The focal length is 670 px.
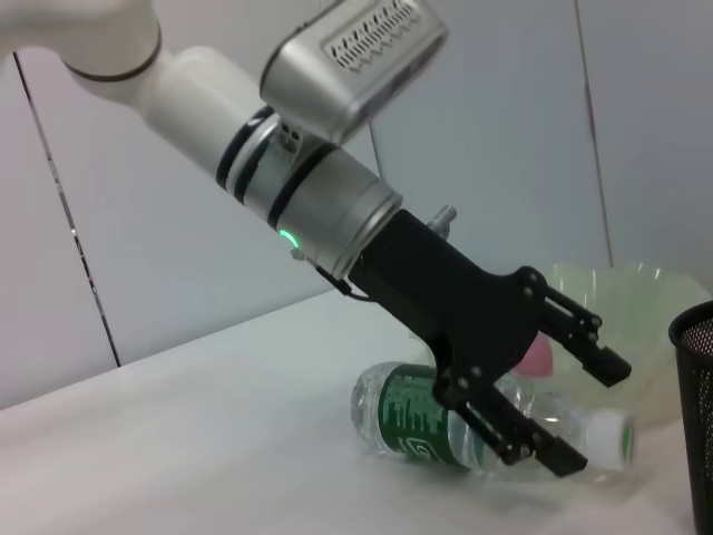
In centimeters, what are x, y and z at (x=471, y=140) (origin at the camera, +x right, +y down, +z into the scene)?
(12.4, -14.7, 77.5)

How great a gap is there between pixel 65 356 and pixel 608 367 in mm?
648

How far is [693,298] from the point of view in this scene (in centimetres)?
54.2

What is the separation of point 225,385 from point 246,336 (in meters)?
0.15

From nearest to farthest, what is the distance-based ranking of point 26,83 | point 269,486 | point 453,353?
point 453,353 → point 269,486 → point 26,83

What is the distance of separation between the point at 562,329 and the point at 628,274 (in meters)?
0.27

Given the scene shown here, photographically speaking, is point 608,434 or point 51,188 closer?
point 608,434

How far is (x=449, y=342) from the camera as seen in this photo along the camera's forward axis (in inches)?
13.11

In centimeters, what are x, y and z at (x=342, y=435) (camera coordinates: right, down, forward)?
(-1.6, 12.8, 51.9)

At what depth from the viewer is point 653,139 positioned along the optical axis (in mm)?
563

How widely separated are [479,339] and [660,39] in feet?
1.11

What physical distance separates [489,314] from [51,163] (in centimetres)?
61.1

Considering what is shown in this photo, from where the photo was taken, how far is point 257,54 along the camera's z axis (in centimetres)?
86.5

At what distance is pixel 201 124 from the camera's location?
0.35 meters

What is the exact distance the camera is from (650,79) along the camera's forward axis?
21.57 inches

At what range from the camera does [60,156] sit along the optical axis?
766mm

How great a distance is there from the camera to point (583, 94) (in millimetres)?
613

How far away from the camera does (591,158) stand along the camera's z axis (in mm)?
629

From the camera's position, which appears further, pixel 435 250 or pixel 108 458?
pixel 108 458

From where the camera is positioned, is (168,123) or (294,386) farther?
(294,386)

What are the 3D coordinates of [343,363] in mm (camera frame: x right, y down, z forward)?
(-20, 94, 664)

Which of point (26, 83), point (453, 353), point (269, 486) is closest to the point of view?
point (453, 353)

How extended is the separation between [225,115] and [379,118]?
1.995ft
